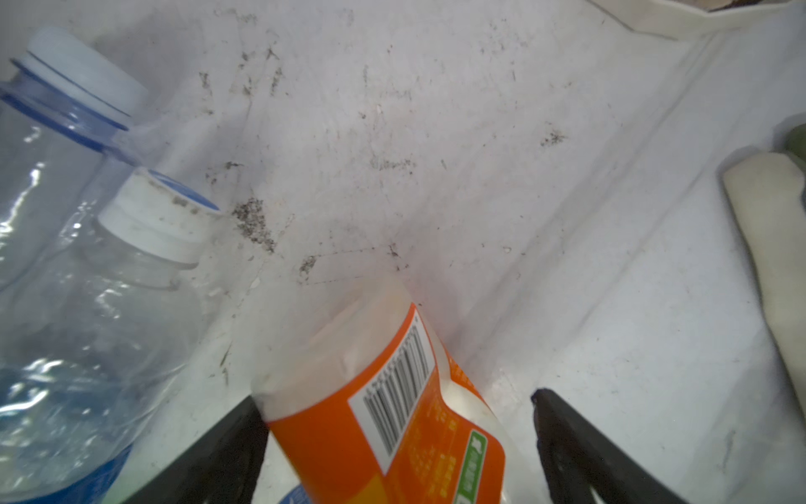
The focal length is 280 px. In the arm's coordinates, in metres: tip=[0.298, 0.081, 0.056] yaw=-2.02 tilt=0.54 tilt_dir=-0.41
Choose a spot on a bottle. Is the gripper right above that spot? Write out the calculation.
Bottle: pixel (105, 317)
Where the gripper would land: (395, 405)
Error right in the picture ≈ -0.096 m
Error up in the picture ≈ 0.027 m
Picture right, in the arm's axes = (cos(yaw), sin(yaw)) = (cos(-2.02), sin(-2.02)) = (-0.434, -0.901)
Picture up, in the arm's axes = (-sin(yaw), cos(yaw)) = (0.901, -0.434)
Move = error right × picture right + error up × picture up = -0.096 × (-0.434, -0.901) + 0.027 × (0.901, -0.434) = (0.066, 0.075) m
Target = tip + move = (0.298, 0.081) + (0.066, 0.075) = (0.364, 0.156) m
Distance to move = √(0.066² + 0.075²) = 0.100 m
Lined up (within 0.02 m)? 0.100 ≥ 0.02, so no
